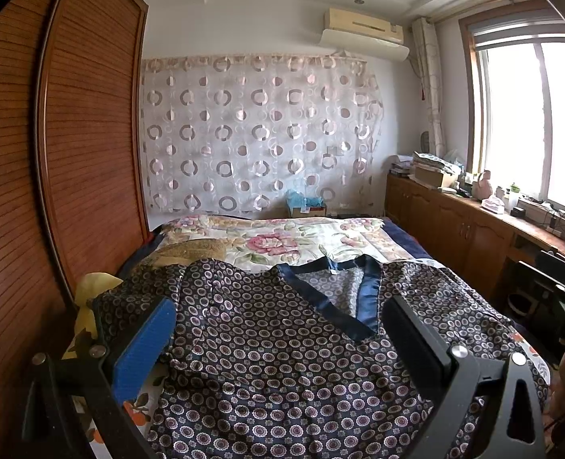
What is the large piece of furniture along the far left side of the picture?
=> It looks like a tall brown wooden wardrobe with slatted doors.
what is distance of the spot at (307, 139) to the camera
Round it. Answer in a sentence.
=> From the viewpoint of this photo, the spot at (307, 139) is 2.0 meters away.
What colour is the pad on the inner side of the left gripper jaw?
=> Blue
Please compare the spot at (269, 48) and the patterned shirt at pixel (285, 382) and say which is nearer to the camera. Answer in a sentence.
=> Of the spot at (269, 48) and the patterned shirt at pixel (285, 382), the shallower in depth is the patterned shirt at pixel (285, 382).
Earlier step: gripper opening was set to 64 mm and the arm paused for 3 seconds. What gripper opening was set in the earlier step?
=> 64 mm
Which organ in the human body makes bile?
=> The liver
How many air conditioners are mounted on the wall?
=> One
